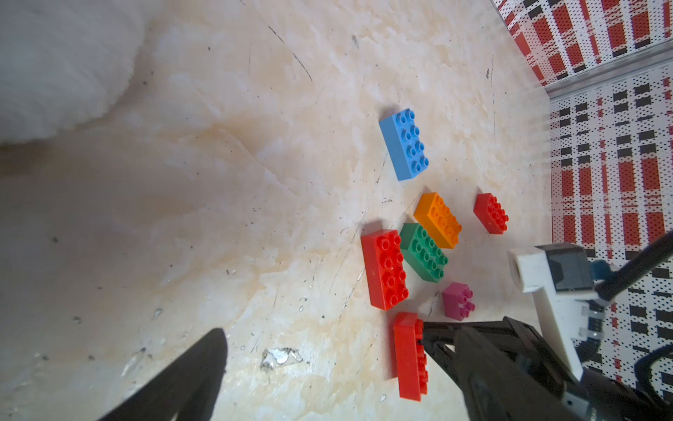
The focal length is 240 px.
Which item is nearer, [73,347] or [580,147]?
[73,347]

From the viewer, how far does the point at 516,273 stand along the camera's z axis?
196mm

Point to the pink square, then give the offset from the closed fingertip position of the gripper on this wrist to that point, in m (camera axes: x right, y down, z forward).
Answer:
(458, 301), offset (0.143, 0.055, 0.190)

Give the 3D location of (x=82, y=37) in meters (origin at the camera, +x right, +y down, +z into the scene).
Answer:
(-0.087, -0.054, 0.079)

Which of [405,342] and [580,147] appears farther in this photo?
[580,147]

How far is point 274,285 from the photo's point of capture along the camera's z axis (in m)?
0.173

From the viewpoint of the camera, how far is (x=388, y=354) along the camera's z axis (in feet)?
0.772

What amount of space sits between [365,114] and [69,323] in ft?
0.795

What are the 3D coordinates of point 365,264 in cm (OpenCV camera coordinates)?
(2.4, 4.9, 22.3)

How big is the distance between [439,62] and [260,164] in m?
0.295

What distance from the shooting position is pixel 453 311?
0.291 m

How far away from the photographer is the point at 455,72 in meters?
0.349

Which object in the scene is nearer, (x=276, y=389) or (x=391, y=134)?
(x=276, y=389)

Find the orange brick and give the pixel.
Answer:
[438,220]

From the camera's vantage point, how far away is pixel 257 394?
0.529 feet

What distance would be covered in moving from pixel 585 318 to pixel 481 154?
10.31 inches

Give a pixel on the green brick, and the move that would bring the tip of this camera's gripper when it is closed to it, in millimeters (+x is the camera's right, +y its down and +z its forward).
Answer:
[423,252], offset (87, -8, 149)

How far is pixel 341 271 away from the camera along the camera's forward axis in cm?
20.9

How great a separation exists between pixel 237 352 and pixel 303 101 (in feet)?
0.591

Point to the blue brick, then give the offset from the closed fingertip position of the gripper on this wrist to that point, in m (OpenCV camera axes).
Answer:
(404,145), offset (0.066, -0.110, 0.145)

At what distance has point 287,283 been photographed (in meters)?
0.178
